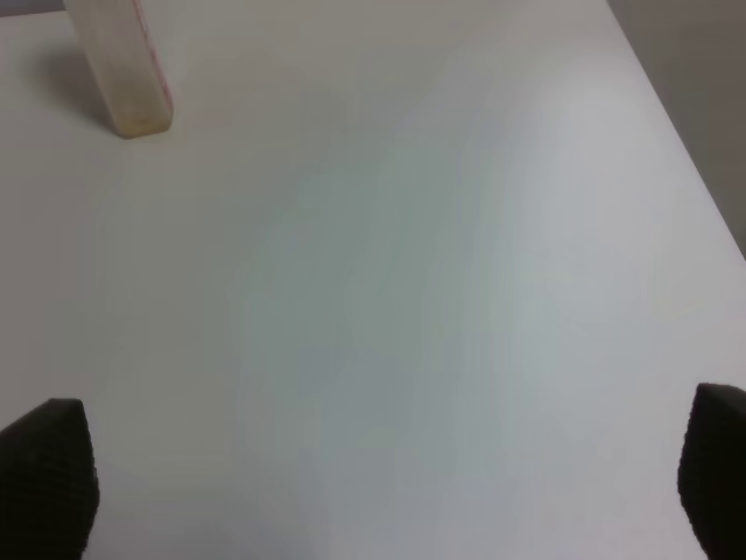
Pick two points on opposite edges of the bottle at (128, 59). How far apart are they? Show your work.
True size ≈ 4.2 cm
Opposite edges: (92, 74), (154, 49)
Apparent size = √((154 − 92)² + (74 − 49)²) = 67 px
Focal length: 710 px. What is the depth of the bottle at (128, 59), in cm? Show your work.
Depth = focal length × true size ÷ apparent size = 710 × 4.2 ÷ 67 = 44.5 cm
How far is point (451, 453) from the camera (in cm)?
35.6
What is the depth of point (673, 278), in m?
0.433
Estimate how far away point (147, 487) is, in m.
0.341
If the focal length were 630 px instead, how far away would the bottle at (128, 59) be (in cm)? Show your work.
Depth = focal length × true size ÷ apparent size = 630 × 4.2 ÷ 67 = 39.5 cm
